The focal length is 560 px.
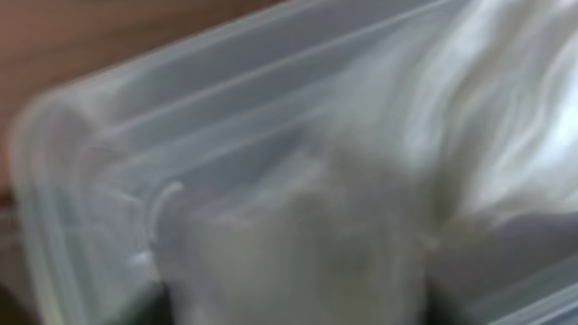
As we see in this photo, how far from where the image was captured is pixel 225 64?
213mm

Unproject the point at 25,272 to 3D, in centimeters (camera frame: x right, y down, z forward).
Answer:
(-12.8, 5.3, 27.3)

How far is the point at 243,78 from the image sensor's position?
22.4 centimetres

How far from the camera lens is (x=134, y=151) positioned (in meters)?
0.233

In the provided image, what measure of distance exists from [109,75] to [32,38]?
14.9 cm

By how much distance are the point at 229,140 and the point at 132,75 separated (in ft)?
0.229

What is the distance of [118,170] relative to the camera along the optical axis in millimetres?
236

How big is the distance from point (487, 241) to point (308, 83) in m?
0.119

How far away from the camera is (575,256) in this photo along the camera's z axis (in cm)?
27.6

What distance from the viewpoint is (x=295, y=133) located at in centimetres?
26.3

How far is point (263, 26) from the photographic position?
0.675 ft

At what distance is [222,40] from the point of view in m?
0.202

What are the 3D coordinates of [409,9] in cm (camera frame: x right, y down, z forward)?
(4.9, -6.3, 22.6)

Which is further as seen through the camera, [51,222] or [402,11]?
[402,11]

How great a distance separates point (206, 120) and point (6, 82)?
0.140m

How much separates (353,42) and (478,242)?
11.9 cm

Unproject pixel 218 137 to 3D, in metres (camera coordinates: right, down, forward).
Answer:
(-0.031, -0.012, 0.251)

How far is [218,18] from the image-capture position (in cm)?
31.6
